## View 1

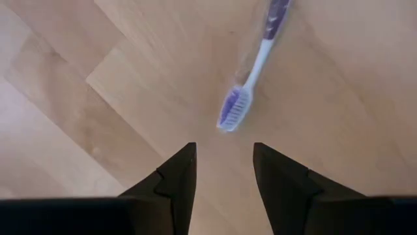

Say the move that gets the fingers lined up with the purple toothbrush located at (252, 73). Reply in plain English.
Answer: That's 0.020 metres to the right and 0.032 metres up.
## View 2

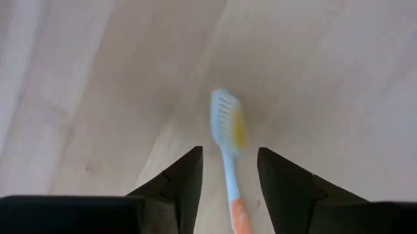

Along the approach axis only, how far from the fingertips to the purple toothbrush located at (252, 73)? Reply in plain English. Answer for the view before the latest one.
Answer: Roughly 0.050 metres ahead of the tips.
